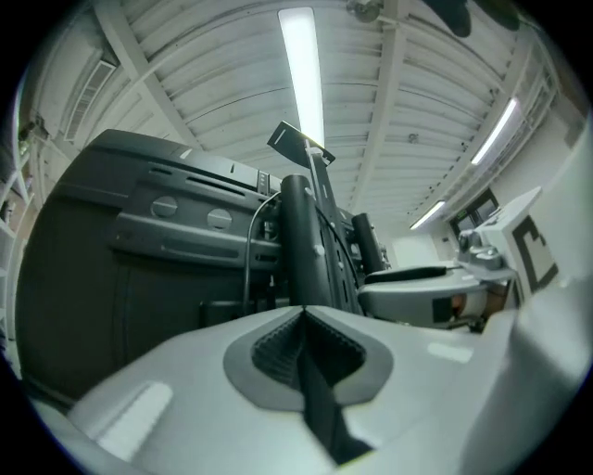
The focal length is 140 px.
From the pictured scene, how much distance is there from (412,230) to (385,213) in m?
1.09

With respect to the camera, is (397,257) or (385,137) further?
(397,257)

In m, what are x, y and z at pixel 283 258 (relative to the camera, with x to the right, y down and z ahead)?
(-0.021, 0.028, 0.184)

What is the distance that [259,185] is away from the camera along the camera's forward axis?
11.83 inches

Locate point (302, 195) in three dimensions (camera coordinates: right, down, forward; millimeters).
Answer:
(4, -59, 192)

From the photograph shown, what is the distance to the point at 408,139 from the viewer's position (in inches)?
52.06

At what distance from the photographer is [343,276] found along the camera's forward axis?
249mm

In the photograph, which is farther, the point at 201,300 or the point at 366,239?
the point at 366,239

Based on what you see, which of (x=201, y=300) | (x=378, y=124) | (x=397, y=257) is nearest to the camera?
(x=201, y=300)

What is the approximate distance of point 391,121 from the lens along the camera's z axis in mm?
1151

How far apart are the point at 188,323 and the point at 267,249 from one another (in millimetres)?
147

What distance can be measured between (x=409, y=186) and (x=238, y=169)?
9.619 ft

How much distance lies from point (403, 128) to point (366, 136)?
1.655ft

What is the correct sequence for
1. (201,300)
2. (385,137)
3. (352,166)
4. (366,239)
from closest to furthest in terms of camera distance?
(201,300) < (366,239) < (385,137) < (352,166)

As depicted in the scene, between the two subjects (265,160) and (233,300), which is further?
(265,160)

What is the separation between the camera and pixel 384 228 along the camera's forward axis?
335.9 cm

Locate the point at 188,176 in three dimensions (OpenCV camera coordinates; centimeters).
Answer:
(-14.4, -7.8, 14.5)

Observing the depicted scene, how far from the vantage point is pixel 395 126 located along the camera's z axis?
119.4 cm

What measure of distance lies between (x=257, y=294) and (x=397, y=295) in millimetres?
170

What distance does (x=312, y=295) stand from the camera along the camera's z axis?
146 mm

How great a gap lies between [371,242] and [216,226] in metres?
0.31

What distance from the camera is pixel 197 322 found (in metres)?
0.14

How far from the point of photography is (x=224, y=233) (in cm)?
15.3
